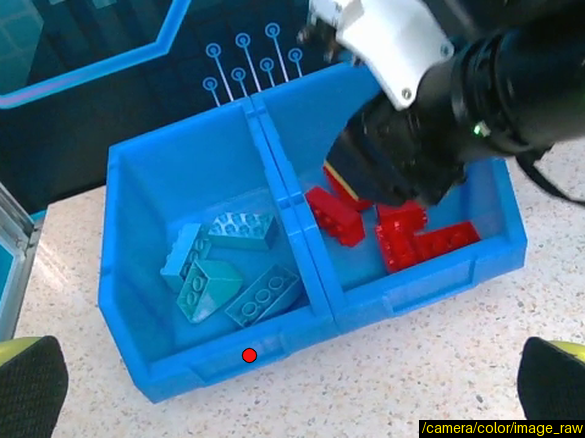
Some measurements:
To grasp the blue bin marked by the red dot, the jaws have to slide left.
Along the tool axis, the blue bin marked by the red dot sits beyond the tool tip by 19 centimeters.
